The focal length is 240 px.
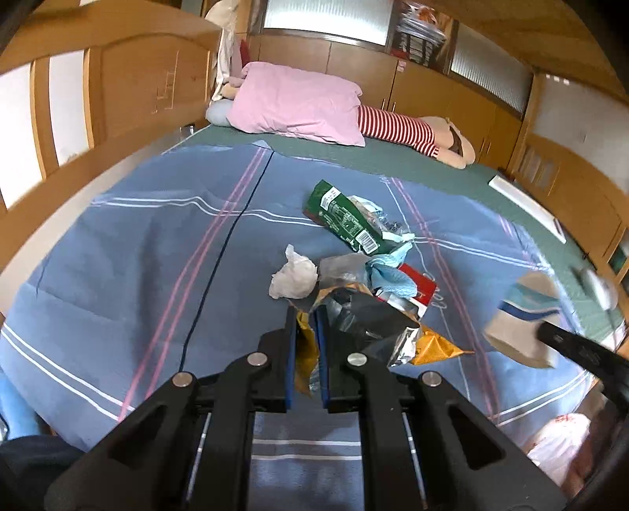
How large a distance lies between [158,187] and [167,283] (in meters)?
0.252

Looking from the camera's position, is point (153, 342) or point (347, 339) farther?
point (153, 342)

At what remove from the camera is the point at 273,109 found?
714 mm

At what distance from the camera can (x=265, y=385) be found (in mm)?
65

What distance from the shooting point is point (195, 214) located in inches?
13.23

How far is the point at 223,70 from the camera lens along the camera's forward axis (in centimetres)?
79.4

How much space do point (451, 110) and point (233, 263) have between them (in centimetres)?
155.9

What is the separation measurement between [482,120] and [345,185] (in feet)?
4.705

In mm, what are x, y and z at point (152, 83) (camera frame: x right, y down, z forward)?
(-417, -464, 438)

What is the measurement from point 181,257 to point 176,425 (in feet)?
0.854

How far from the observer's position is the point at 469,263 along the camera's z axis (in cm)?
35.3

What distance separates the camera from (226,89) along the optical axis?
81.4cm

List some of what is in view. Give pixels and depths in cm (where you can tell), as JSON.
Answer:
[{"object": "pink pillow", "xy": [298, 102], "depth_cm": 74.3}, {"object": "green packet", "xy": [346, 220], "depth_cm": 32.5}, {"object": "red box", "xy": [420, 283]}, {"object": "crumpled orange snack wrapper", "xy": [436, 346], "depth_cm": 11.1}, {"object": "whitish plastic bag", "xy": [558, 448]}, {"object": "blue blanket", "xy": [137, 255], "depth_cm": 25.7}]

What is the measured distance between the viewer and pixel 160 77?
46.0cm

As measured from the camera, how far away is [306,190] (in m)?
0.452

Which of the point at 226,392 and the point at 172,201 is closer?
the point at 226,392

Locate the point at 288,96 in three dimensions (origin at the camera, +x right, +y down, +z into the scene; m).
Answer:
(-0.058, -0.570, 0.745)
